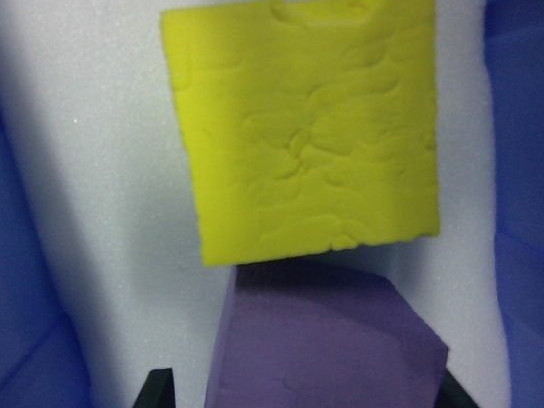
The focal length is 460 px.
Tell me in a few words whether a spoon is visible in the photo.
No, there's no spoon.
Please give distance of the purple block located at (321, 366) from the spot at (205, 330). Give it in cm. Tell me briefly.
Best guess: 7.3cm.
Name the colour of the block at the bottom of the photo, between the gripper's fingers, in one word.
Purple
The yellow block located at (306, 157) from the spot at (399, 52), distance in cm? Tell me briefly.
Straight line: 3.1cm.
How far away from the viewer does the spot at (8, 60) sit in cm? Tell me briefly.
Estimated at 15.6cm.
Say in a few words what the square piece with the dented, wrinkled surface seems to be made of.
Soft foam or clay-like material
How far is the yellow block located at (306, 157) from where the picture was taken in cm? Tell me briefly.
Close to 10.9cm.
